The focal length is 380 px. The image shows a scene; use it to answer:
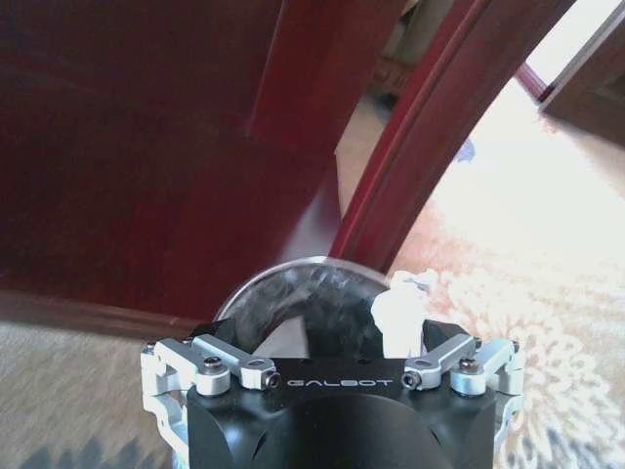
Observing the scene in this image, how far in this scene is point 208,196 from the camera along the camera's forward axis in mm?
635

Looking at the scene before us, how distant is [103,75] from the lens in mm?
674

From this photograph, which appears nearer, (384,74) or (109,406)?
(109,406)

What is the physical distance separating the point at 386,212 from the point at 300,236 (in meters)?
0.25

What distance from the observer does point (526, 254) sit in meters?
0.99

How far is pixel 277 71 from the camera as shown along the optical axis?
2.234 ft

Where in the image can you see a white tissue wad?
[398,318]

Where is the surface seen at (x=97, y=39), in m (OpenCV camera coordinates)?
(-0.353, -0.330, 0.633)

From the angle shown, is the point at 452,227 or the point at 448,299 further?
the point at 452,227

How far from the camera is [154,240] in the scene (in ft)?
1.80

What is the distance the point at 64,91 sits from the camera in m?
0.67

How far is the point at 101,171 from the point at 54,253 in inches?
6.47

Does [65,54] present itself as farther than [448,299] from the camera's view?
No

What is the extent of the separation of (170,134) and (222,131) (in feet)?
0.33

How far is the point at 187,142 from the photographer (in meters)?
0.70

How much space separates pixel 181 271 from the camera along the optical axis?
1.745ft

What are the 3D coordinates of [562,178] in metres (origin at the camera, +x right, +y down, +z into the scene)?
(0.931, -0.215, 1.392)

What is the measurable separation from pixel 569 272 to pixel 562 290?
9.7 centimetres
